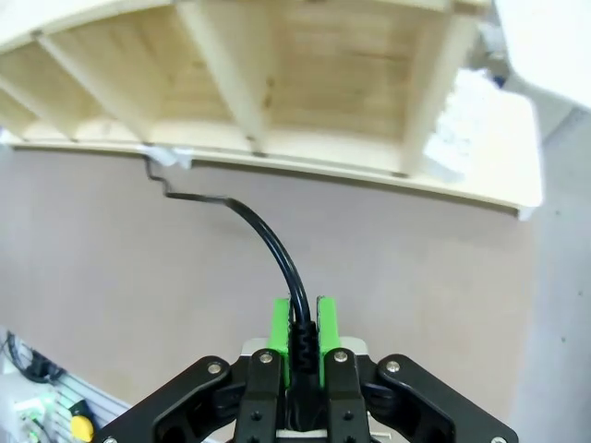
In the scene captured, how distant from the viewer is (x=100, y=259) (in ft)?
1.663

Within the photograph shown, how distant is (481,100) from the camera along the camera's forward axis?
40.3 cm

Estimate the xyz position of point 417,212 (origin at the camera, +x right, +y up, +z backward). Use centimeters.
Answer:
(17.6, 2.4, -46.1)

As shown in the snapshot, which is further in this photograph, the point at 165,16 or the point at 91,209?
the point at 91,209

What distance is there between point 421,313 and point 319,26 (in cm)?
42.3

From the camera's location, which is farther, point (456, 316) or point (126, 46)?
point (456, 316)

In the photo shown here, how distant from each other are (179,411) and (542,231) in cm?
168.5

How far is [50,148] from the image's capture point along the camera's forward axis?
0.596 m

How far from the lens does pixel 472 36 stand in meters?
0.177

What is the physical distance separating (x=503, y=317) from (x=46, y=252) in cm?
80.6

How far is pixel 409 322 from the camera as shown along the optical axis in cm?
42.7

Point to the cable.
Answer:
[269, 240]

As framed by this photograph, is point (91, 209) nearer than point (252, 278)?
No

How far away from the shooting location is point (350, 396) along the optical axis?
8.3cm

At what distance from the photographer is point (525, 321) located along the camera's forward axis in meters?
0.400

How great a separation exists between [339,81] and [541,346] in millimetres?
1436

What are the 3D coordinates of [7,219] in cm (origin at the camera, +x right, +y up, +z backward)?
(-67.3, 2.4, -57.1)

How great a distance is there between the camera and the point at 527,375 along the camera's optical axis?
1.112 metres
